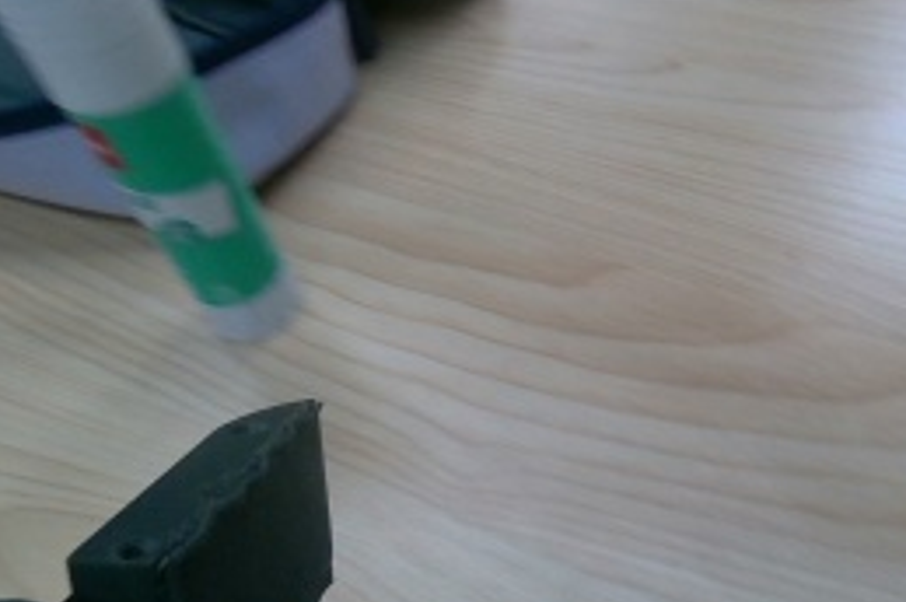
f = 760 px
Width of the green label near x=155, y=145 please. Measure in m.
Probably around 0.024 metres.
How long does the green label near x=155, y=145 measure from end to end, in m?
It's 0.050 metres long.
The glue stick near x=89, y=33 — depth, in m?
Looks like 0.138 metres.
